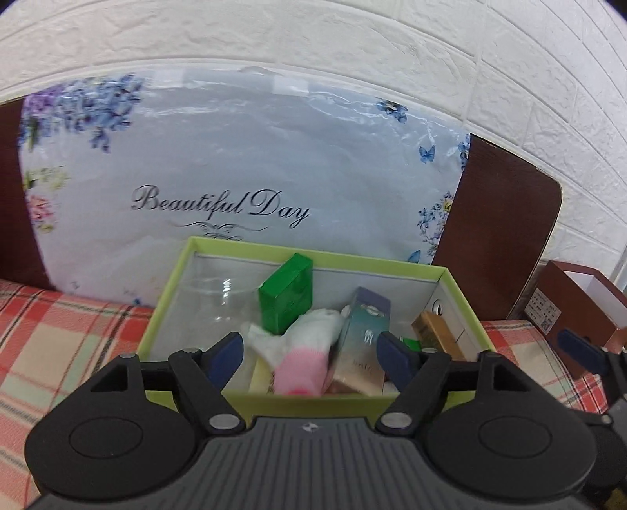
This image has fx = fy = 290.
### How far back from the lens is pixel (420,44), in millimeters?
208

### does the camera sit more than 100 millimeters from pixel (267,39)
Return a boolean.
True

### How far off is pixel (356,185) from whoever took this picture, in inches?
10.3

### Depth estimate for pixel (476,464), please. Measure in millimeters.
42

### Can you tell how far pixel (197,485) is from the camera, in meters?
0.040

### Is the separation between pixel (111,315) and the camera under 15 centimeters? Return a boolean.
False

